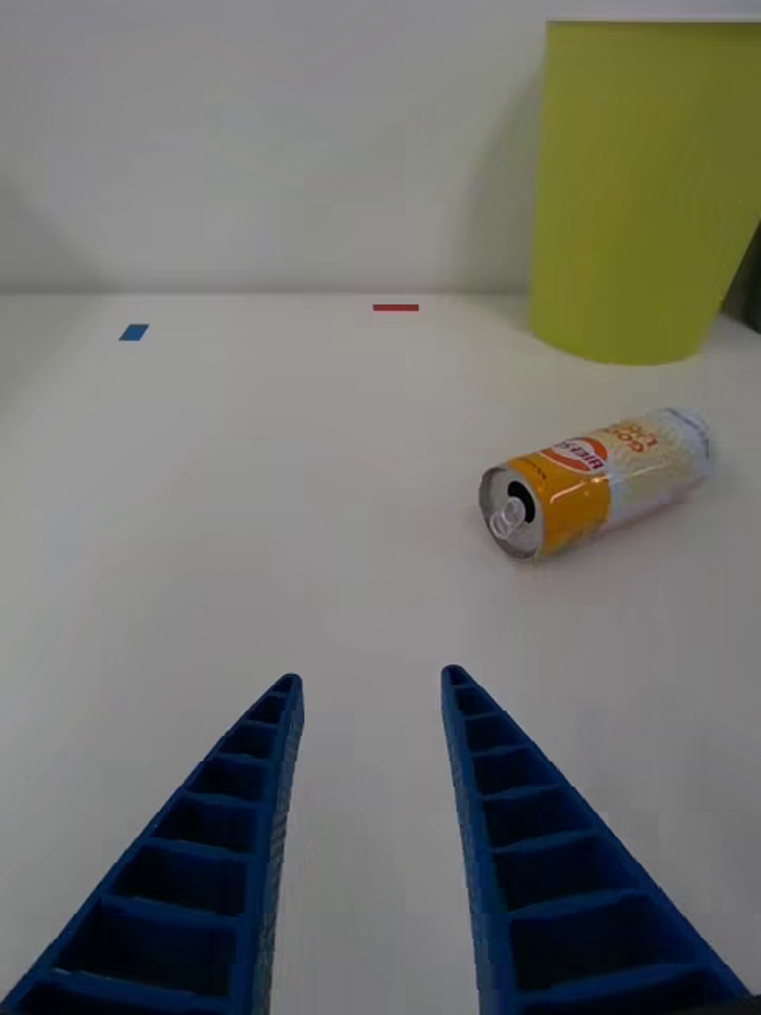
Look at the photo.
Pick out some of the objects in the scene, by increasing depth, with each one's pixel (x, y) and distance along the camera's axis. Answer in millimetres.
1. orange and white can: [536, 505], 305 mm
2. yellow-green bin: [649, 202], 434 mm

